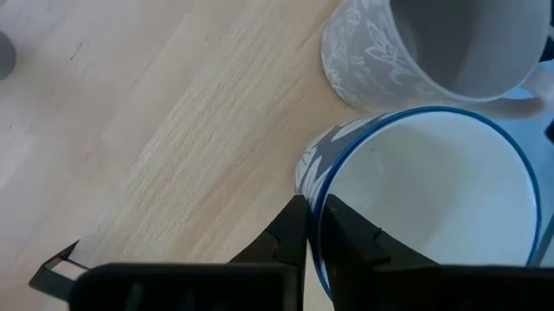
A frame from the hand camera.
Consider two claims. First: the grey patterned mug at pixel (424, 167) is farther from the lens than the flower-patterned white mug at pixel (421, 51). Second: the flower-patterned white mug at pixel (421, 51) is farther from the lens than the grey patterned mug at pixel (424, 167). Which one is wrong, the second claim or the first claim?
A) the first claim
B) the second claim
A
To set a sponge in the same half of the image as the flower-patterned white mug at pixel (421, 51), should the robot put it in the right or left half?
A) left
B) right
B
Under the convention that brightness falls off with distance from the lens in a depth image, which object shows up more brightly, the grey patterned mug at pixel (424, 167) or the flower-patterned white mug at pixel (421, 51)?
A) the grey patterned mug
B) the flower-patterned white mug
A
